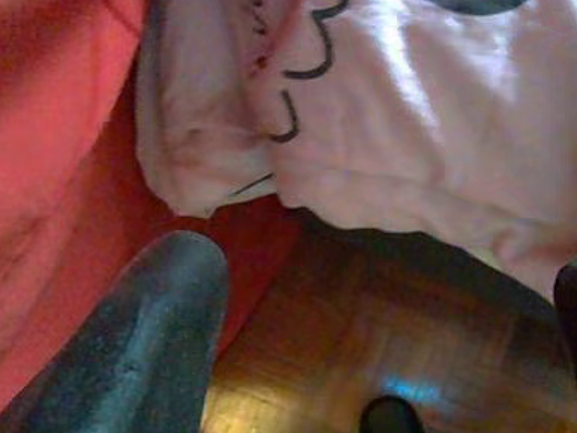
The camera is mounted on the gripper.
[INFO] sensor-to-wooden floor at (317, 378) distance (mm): 686
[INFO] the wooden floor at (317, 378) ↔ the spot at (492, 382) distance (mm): 199
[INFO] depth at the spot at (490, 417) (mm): 654
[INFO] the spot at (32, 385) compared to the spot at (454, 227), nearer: spot at (32, 385)
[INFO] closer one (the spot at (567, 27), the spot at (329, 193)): spot at (567, 27)
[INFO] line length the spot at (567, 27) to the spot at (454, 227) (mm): 120
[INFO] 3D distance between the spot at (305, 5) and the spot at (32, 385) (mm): 253
